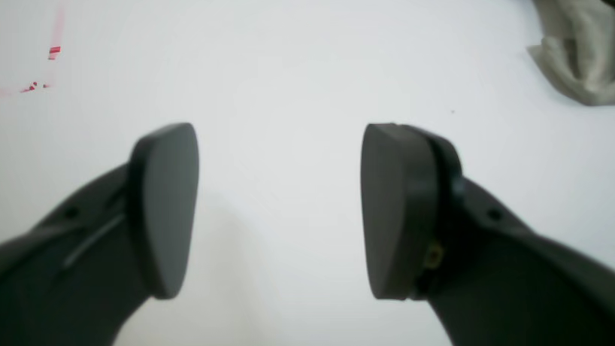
**How far is point <557, 298> away from point <47, 87> (cm)? Number only.**
36.1

**From the camera, how far is point <557, 298> (cm)? Number only.**
6.3

**am i right that point <181, 297> is further from camera than point <47, 87>
(yes/no)**
no

**Compute the norm of the vector from point <558, 77> to point <251, 54>. Answer in cm. Number only.**
20.1

**What's the depth to point <558, 77> (cm)? Number only.**
25.3

